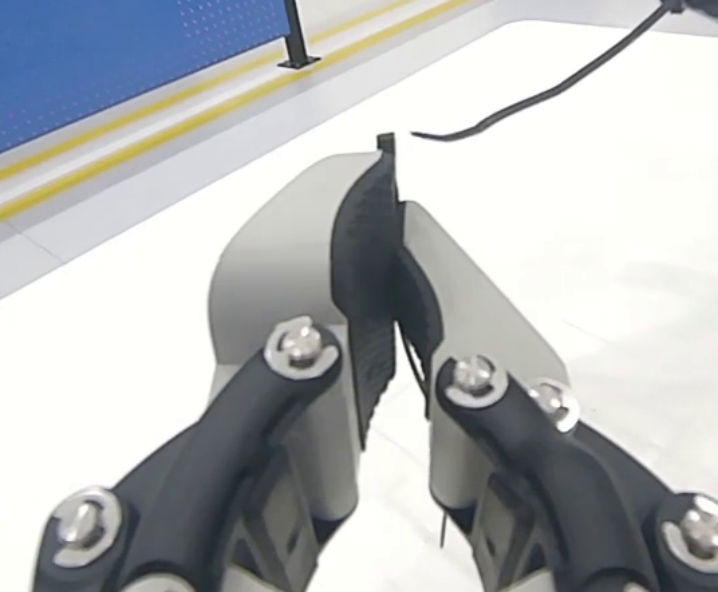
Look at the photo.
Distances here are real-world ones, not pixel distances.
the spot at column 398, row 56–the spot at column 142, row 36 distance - 103 cm
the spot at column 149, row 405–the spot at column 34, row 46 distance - 193 cm
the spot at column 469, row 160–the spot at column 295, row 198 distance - 38 cm
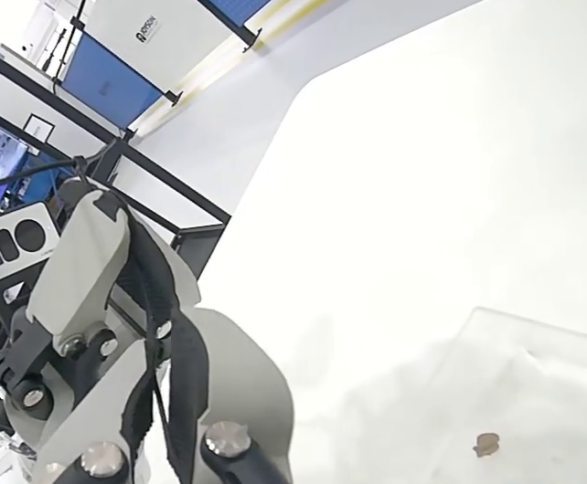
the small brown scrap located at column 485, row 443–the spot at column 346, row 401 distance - 10 cm
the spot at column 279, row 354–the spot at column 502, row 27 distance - 33 cm
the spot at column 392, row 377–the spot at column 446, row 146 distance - 19 cm
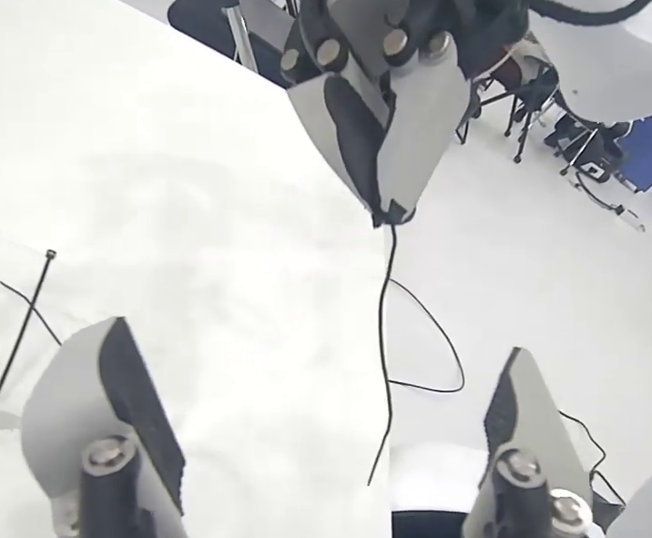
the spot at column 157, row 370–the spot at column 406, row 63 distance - 23 cm
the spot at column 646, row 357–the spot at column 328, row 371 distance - 250 cm
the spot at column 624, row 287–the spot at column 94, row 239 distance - 301 cm
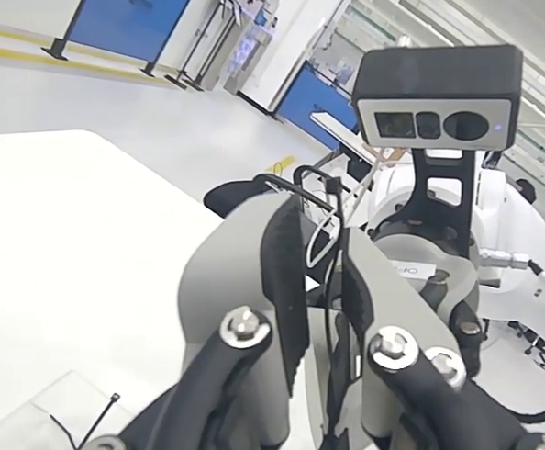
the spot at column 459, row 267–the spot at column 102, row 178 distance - 55 cm
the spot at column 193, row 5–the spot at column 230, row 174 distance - 205 cm
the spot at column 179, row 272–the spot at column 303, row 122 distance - 446 cm
